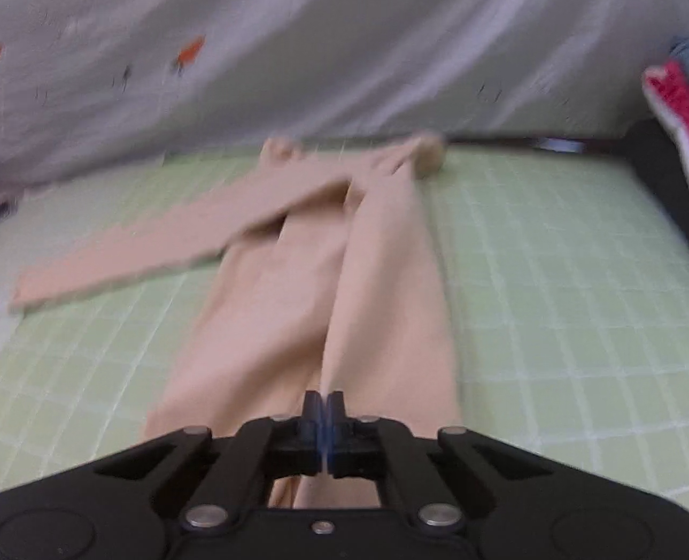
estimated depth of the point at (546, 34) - 38.4 cm
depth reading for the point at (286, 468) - 8.9 cm
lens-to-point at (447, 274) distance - 31.3 cm
